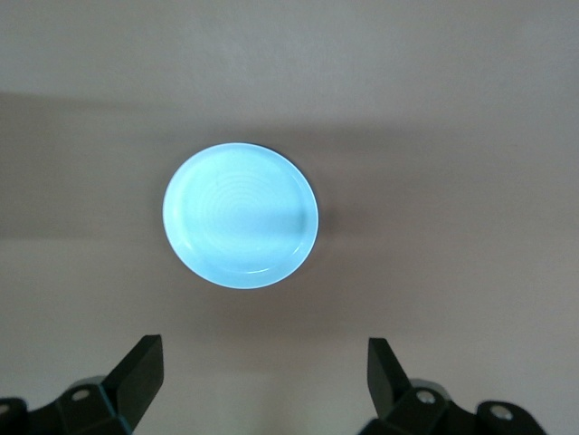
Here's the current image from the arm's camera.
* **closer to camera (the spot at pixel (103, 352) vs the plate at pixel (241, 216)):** the plate at pixel (241, 216)
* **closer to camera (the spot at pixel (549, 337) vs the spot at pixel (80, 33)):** the spot at pixel (80, 33)
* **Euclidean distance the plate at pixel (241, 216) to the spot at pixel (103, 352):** 303 mm
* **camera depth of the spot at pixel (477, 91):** 388 mm
